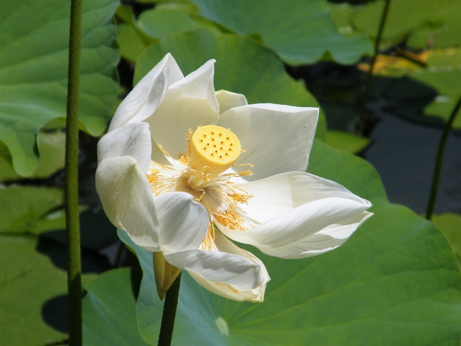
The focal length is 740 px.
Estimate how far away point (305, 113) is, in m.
0.522
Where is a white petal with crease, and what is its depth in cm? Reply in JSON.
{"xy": [298, 223], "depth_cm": 45.9}
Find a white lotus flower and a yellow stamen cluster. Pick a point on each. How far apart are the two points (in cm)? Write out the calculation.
White lotus flower: at (219, 180), depth ≈ 53.1 cm
Yellow stamen cluster: at (206, 177), depth ≈ 50.7 cm
Gap in the image plane ≈ 0.9 cm
Depth gap = 53.1 - 50.7 = 2.4 cm
Distance = √(gap in the image plane² + depth gap²) = √(0.9² + 2.4²) = 2.6 cm
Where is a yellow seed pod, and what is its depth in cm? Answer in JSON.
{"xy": [214, 149], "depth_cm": 49.2}
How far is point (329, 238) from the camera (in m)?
0.485
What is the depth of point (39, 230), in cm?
78.2
